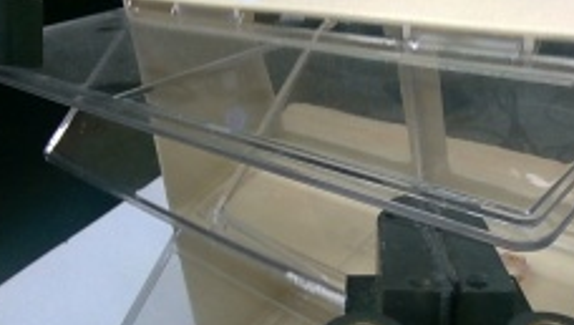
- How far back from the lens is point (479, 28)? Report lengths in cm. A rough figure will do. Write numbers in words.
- fifteen centimetres
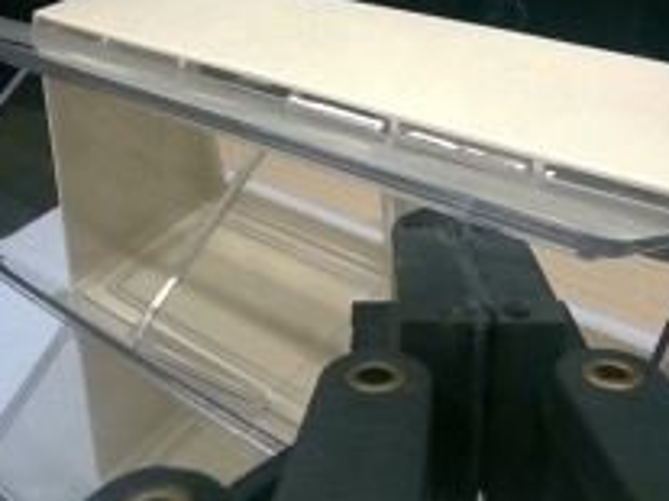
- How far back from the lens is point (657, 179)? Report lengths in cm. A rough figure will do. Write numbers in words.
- fifteen centimetres
